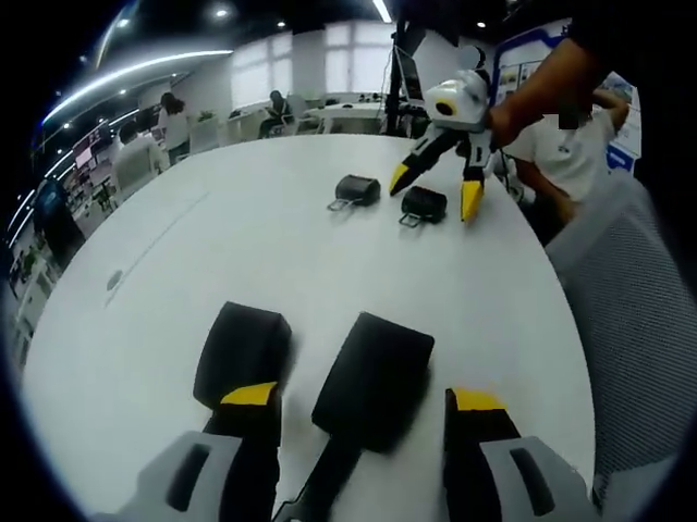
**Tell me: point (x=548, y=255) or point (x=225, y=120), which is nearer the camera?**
It's point (x=548, y=255).

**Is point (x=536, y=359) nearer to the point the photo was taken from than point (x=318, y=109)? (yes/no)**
yes

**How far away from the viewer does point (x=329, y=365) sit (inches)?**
Looks like 5.8 inches.

